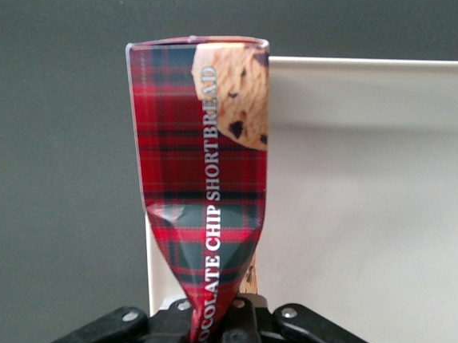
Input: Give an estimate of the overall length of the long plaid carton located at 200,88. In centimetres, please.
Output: Approximately 9.1 centimeters.
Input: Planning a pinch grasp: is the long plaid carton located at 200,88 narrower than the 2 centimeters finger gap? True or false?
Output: false
